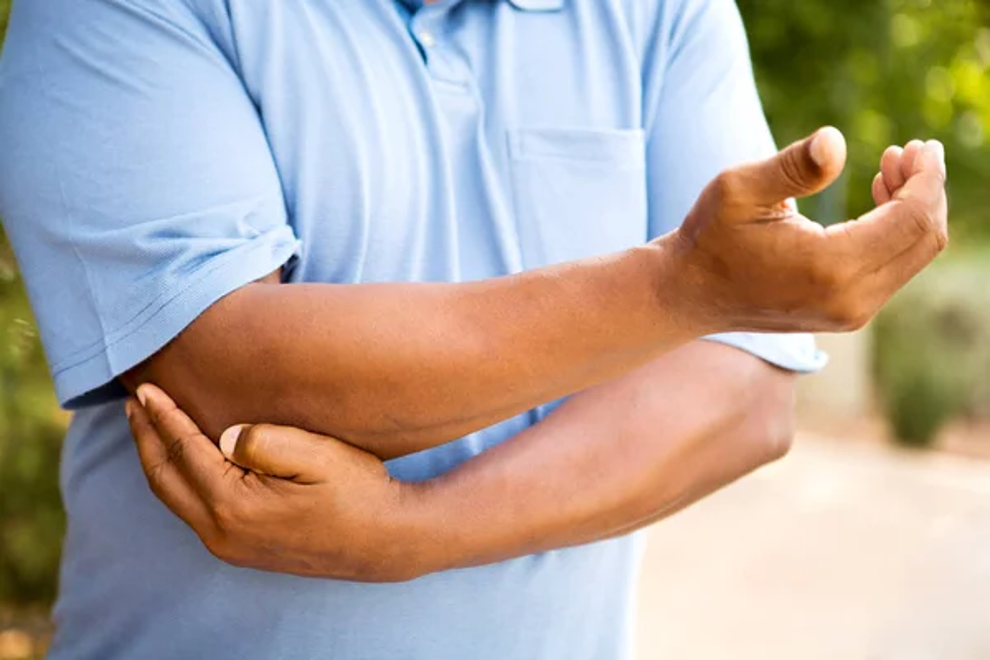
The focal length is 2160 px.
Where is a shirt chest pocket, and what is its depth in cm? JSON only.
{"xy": [578, 192], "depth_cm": 165.5}
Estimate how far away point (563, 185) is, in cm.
165.2
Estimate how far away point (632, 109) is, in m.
1.673
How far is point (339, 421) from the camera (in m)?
1.479
